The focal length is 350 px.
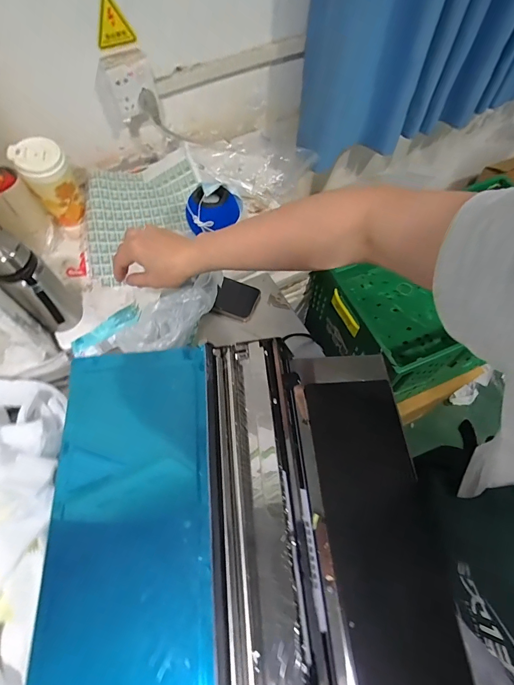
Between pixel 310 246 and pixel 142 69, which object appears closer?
pixel 310 246

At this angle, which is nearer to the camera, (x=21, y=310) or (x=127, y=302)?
(x=21, y=310)

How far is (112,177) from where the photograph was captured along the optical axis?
0.827 metres

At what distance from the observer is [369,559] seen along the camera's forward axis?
41.8 cm

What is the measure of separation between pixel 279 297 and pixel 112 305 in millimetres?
324

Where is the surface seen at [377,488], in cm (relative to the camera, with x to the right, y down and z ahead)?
(16.4, 20.0, 45.6)

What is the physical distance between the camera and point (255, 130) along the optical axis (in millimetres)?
1009

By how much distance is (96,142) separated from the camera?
814 mm

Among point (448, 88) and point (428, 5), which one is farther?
point (448, 88)

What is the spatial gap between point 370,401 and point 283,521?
214 millimetres

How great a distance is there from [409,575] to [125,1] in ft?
4.079

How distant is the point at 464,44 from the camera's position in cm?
93.7

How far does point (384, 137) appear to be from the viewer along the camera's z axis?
0.961m

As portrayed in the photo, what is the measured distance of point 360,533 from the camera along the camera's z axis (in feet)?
1.429

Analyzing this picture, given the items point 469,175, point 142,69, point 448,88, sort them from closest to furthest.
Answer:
point 142,69 → point 448,88 → point 469,175

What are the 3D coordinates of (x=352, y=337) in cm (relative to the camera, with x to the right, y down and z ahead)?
(22.9, -0.7, 84.3)

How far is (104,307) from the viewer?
26.92 inches

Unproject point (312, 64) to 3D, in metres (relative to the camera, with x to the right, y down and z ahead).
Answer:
(0.130, -0.637, 0.873)

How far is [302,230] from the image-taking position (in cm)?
38.6

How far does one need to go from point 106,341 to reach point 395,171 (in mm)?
1202

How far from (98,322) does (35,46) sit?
0.480 metres

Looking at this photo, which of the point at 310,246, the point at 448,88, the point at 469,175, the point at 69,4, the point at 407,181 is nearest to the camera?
the point at 310,246

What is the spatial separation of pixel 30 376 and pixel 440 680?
0.726m
